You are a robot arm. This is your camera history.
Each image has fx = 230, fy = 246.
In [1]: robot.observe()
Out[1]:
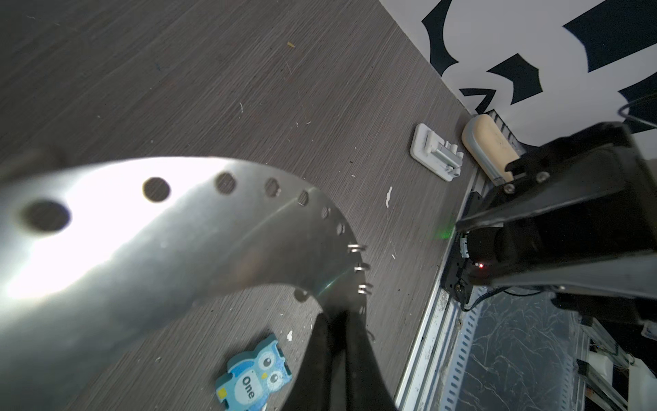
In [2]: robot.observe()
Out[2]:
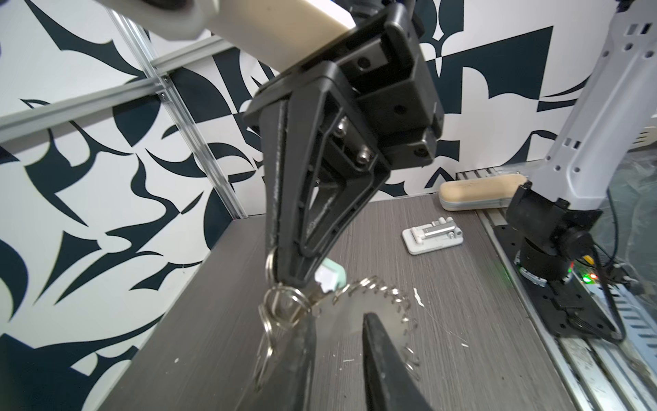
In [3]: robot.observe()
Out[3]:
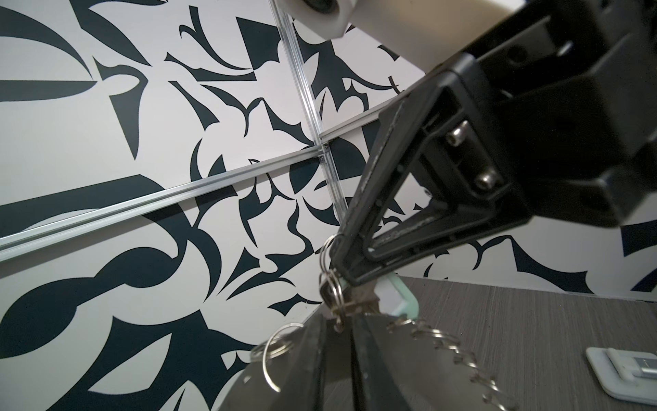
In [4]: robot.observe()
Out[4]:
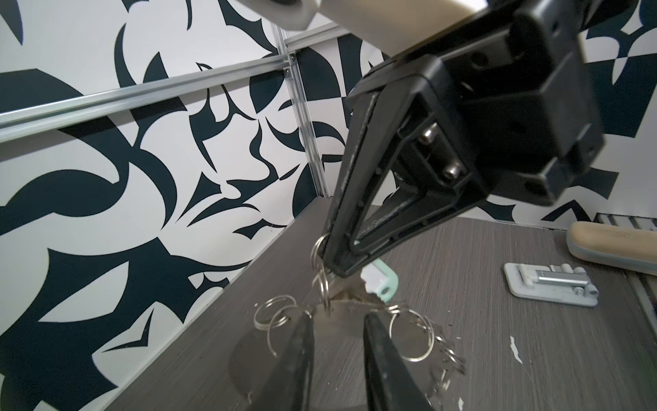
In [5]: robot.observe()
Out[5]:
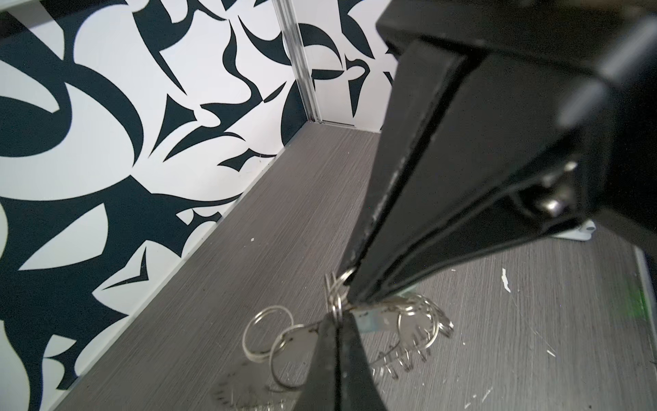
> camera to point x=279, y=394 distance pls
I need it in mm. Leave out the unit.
314
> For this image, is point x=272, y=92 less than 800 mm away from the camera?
yes
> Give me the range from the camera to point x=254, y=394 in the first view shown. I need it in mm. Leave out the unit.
243
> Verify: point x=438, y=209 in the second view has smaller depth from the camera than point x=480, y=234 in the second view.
no
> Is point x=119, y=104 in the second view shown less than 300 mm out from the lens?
no
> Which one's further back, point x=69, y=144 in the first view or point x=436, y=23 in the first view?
point x=436, y=23 in the first view
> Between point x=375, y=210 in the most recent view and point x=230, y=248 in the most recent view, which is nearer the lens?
point x=375, y=210 in the most recent view
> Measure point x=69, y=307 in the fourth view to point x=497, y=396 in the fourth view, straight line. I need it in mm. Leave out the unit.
643
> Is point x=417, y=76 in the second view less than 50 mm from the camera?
no
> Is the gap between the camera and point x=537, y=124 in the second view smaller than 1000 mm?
yes
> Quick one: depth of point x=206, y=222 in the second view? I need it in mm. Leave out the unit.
711
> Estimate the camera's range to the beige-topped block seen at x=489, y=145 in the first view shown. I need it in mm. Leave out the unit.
447
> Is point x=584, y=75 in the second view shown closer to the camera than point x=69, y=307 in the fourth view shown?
no
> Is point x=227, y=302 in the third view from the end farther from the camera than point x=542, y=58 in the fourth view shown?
yes
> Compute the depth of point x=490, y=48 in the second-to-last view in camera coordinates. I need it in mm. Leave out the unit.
74
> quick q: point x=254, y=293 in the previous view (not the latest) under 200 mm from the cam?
no
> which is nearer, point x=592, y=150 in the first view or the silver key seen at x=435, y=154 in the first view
point x=592, y=150 in the first view
